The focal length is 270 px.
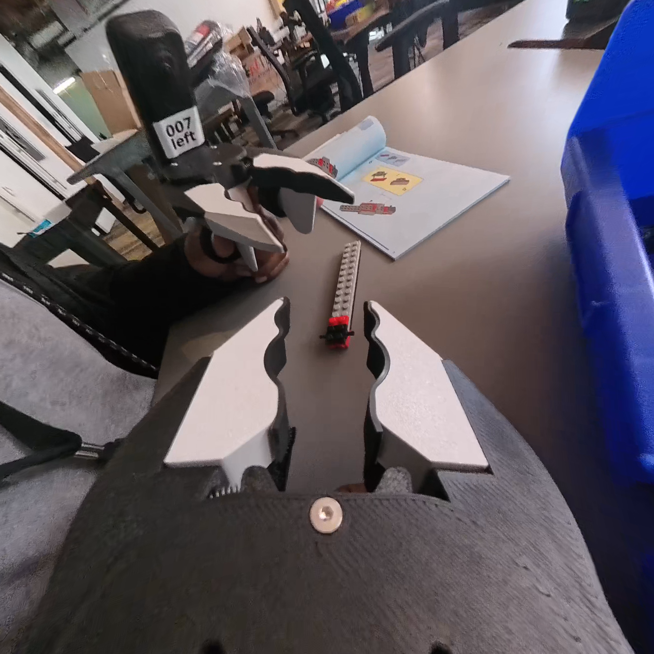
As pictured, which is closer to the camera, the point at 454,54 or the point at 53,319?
the point at 53,319

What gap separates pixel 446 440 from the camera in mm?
68

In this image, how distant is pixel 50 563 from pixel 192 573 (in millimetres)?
221

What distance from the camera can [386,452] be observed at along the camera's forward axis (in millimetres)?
71

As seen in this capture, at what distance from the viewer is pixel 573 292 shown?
0.165 m

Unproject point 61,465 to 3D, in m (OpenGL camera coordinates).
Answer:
(-0.192, -0.100, -0.198)

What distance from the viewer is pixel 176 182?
0.218 m

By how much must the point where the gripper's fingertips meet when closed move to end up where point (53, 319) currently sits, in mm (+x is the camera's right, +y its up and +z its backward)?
(-256, -8, -105)

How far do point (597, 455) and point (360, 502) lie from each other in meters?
0.132

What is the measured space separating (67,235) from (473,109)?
1.789m

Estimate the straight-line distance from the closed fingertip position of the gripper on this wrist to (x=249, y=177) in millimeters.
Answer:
164

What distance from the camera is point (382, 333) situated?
107 mm

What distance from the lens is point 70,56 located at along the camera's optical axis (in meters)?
4.709

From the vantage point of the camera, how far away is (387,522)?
1.96 inches

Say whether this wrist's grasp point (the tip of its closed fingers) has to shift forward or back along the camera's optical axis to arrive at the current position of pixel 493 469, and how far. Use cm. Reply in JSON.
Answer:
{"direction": "back", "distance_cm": 9.0}

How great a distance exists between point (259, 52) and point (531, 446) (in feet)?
22.201

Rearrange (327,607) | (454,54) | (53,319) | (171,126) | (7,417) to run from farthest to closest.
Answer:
(454,54) → (53,319) → (171,126) → (7,417) → (327,607)

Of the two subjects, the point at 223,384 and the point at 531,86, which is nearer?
the point at 223,384

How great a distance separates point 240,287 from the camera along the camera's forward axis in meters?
0.328

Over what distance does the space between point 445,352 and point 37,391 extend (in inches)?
11.98

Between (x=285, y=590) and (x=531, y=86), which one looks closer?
(x=285, y=590)

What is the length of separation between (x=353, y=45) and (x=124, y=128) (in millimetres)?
1732

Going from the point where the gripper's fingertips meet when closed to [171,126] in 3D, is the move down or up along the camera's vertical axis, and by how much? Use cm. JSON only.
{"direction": "up", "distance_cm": 14.7}

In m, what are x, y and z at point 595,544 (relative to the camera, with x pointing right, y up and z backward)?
(0.104, -0.084, -0.106)

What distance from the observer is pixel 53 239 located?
1343 millimetres

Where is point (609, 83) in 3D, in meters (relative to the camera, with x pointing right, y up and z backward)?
(0.155, 0.134, -0.151)

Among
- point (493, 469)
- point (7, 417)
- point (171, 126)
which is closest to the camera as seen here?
point (493, 469)
